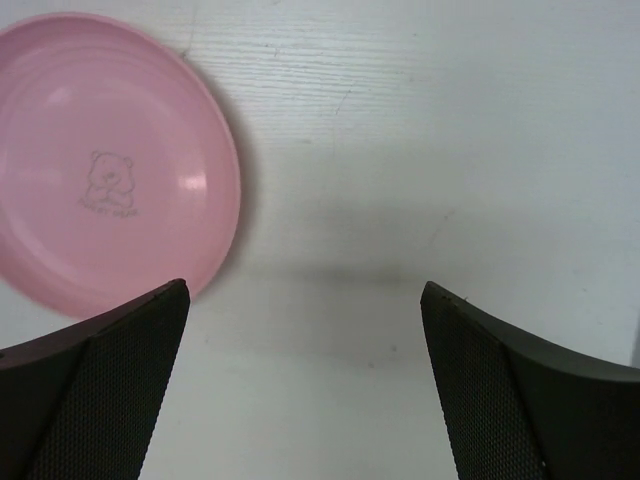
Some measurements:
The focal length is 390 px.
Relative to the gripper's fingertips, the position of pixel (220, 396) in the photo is lower.
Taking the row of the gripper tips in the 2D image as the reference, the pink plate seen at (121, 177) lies above it.
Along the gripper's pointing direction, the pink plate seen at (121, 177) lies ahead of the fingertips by 12.6 centimeters.
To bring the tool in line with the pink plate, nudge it left.
